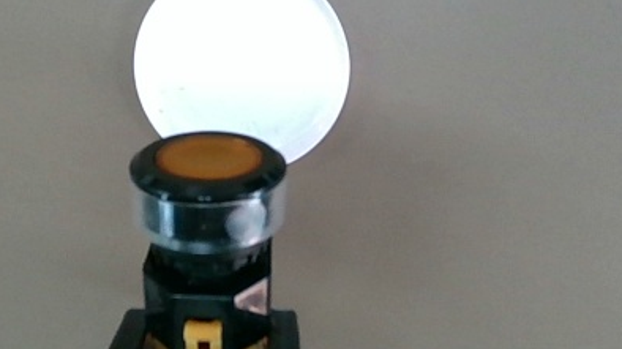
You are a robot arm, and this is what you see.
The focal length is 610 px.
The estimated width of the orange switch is 3.2cm.
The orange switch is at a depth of 13.0cm.
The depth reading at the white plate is 53.5cm.
